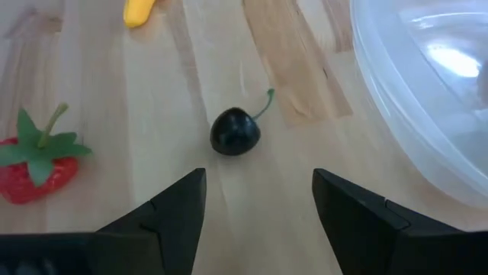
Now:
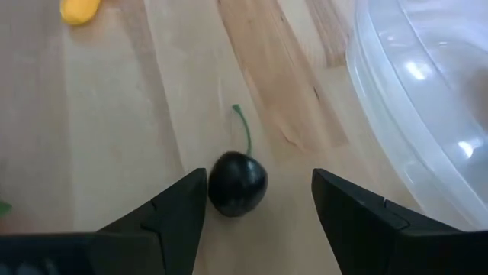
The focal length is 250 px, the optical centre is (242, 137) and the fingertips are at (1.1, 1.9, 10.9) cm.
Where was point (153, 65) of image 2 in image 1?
[190, 54]
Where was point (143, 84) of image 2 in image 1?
[182, 69]
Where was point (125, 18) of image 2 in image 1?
[169, 20]
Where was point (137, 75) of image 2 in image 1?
[177, 62]
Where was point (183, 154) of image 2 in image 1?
[210, 121]
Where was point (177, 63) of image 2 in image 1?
[208, 52]
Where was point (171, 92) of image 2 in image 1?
[203, 75]
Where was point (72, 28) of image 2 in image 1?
[130, 30]
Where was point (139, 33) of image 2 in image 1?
[180, 31]
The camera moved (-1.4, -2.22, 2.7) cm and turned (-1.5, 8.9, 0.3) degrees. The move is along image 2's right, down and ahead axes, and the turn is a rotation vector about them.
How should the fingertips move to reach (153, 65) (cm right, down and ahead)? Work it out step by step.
In image 1: (190, 54)
Lens distortion: small
With the camera's turn undone = (190, 54) rotated by (1.5, -8.9, -0.3) degrees = (147, 43)
Shift in y = 43 - 65 = -22 px
Pixels from centre = 43 - 137 = -94 px
Depth = (focal length * move down - pixels from centre * move ahead) / shift = (250 * (-2.22) - (-94) * 2.7) / (-22) = (-555 - (-253.8)) / (-22) = -301.2 / (-22) = 13.7 cm
Right of the camera = (x - centre x) * depth / focal length = (153 - 242) * 13.7 / 250 = -4.9 cm
Down from the camera = (y - centre y) * depth / focal length = (65 - 137) * 13.7 / 250 = -3.9 cm
Offset = (right, down, depth) - fingertips = (-4.9, -3.9, 13.7) - (1.1, 1.9, 10.9) = (-6.0, -5.8, 2.8) cm
Is that point where the fingertips would close? no
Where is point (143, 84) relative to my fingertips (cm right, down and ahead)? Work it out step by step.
In image 1: (182, 69)
Lens distortion: small
With the camera's turn undone = (182, 69) rotated by (1.5, -8.9, -0.3) degrees = (138, 59)
Shift in y = 59 - 84 = -25 px
Pixels from centre = 59 - 137 = -78 px
Depth = (focal length * move down - pixels from centre * move ahead) / shift = (250 * (-2.22) - (-78) * 2.7) / (-25) = (-555 - (-210.6)) / (-25) = -344.4 / (-25) = 13.8 cm
Right of the camera = (x - centre x) * depth / focal length = (143 - 242) * 13.8 / 250 = -5.5 cm
Down from the camera = (y - centre y) * depth / focal length = (84 - 137) * 13.8 / 250 = -2.9 cm
Offset = (right, down, depth) - fingertips = (-5.5, -2.9, 13.8) - (1.1, 1.9, 10.9) = (-6.6, -4.8, 2.9) cm
Is that point where the fingertips would close? no
